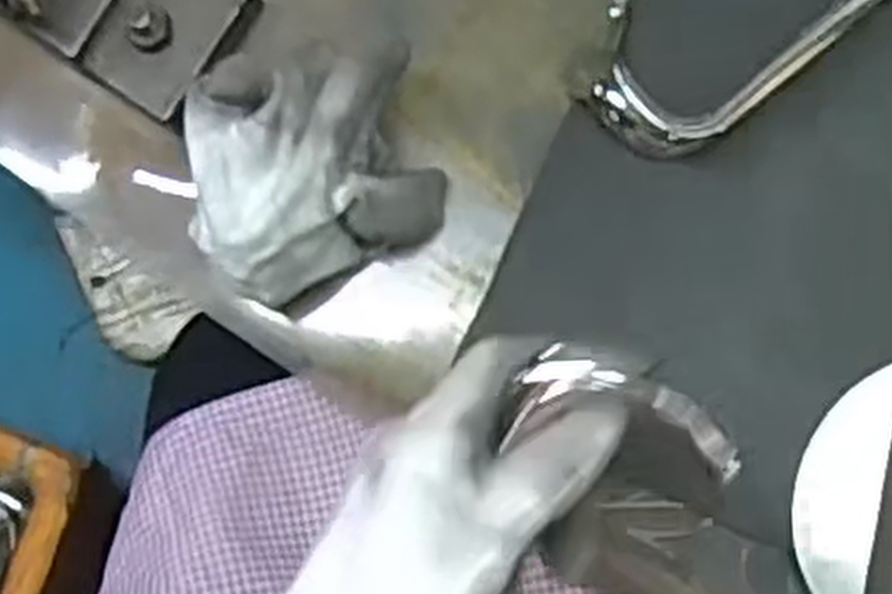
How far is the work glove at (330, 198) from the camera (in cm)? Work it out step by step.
Opposite edges: (294, 52), (294, 311)
Actual span ≈ 9.4 cm
Apparent span = 311 - 52 = 259 px
Focal length ≈ 1200 px
Depth = focal length × actual span / apparent span = 1200 × 9.4 / 259 = 43.6 cm
